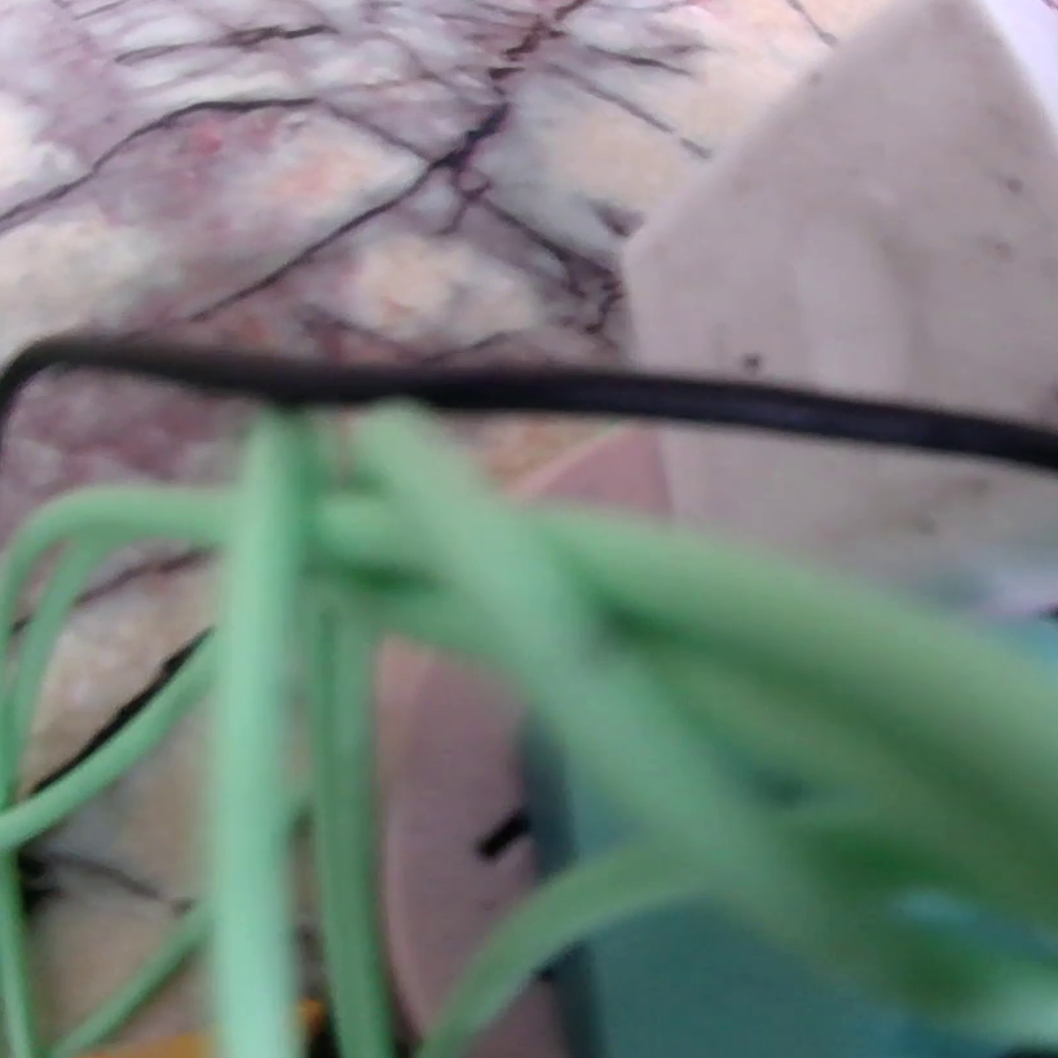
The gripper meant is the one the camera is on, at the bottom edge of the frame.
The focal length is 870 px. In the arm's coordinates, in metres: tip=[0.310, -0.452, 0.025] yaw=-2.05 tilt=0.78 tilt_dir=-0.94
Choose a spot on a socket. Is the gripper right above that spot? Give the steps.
Socket: at (454, 810)
Where the gripper would land: (533, 1018)
Error right in the picture ≈ -0.010 m
Error up in the picture ≈ 0.024 m
Picture right, in the arm's axes = (cos(yaw), sin(yaw)) = (cos(-2.05), sin(-2.05)) = (-0.461, -0.887)
Picture up, in the arm's axes = (-sin(yaw), cos(yaw)) = (0.887, -0.461)
Move = error right × picture right + error up × picture up = -0.010 × (-0.461, -0.887) + 0.024 × (0.887, -0.461) = (0.026, -0.002) m
Target = tip + move = (0.310, -0.452) + (0.026, -0.002) = (0.336, -0.454) m
Distance to move = √(0.026² + (-0.002)²) = 0.026 m
Lined up (within 0.02 m)? 0.026 ≥ 0.02, so no
